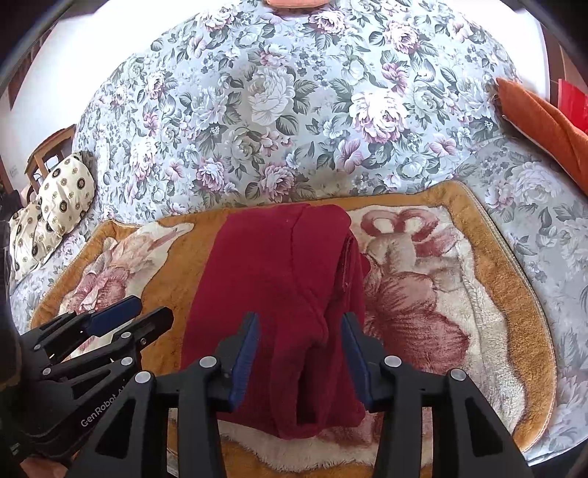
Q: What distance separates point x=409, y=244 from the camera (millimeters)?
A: 304 millimeters
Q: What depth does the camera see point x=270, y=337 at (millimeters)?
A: 168 millimeters
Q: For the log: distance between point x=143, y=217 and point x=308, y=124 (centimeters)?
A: 52.7 centimeters
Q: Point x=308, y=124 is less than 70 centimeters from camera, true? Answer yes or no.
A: yes
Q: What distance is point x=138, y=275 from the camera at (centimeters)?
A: 37.9 centimeters
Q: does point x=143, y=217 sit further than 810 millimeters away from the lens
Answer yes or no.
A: no
